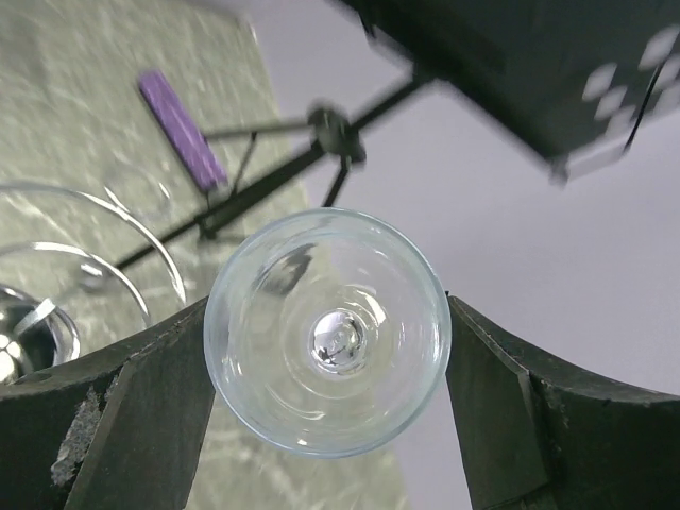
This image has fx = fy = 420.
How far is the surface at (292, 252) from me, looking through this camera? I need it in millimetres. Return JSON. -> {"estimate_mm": 139}
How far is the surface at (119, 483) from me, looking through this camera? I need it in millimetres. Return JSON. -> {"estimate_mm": 80}
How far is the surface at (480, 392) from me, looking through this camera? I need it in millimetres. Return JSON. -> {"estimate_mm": 103}
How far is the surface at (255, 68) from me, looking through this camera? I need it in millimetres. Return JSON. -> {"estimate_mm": 820}
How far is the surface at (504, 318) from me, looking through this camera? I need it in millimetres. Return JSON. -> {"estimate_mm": 603}
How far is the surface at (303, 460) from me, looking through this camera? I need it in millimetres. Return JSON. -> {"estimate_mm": 595}
